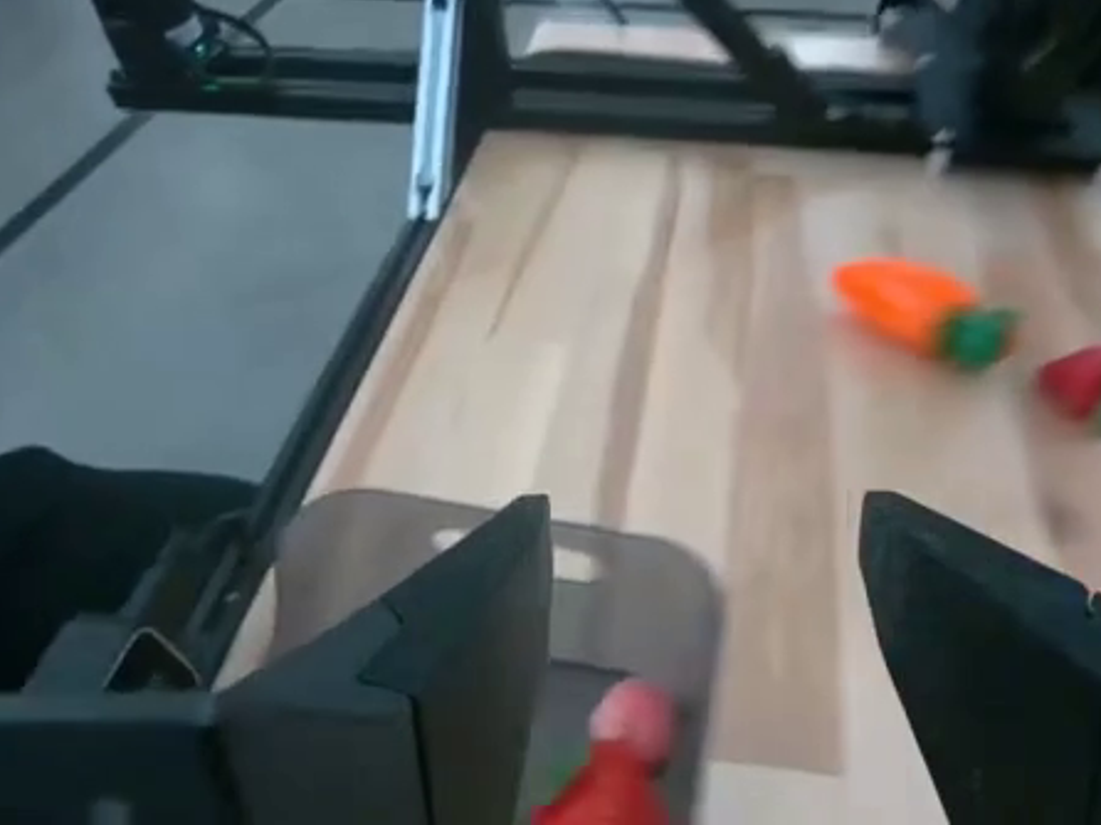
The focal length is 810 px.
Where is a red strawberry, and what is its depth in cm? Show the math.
Pixel: (1082, 379)
Edge pixels: (1079, 418), (1084, 349)
Apparent span = sqrt((1084 - 1079)^2 + (418 - 349)^2) = 69 px
True span: about 3.2 cm
Distance from the camera = focal length * true span / apparent span = 810 * 3.2 / 69 = 37.6 cm
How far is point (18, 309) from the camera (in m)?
1.723
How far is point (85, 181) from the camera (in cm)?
206.1
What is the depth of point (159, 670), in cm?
26.4
